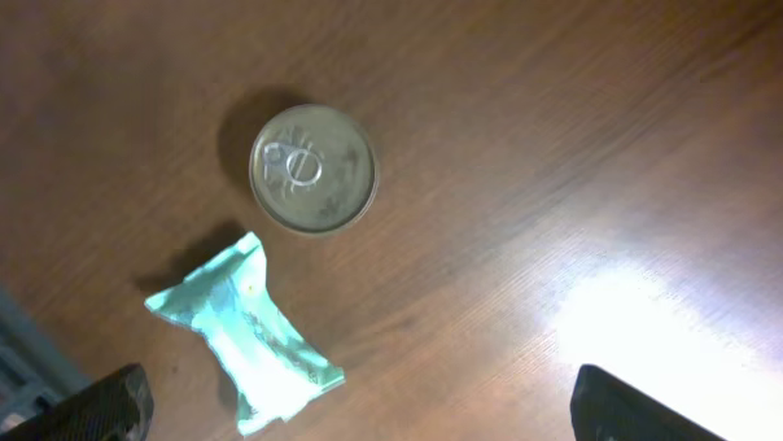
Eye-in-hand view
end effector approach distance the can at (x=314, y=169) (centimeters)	17.5
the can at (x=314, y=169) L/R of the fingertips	left
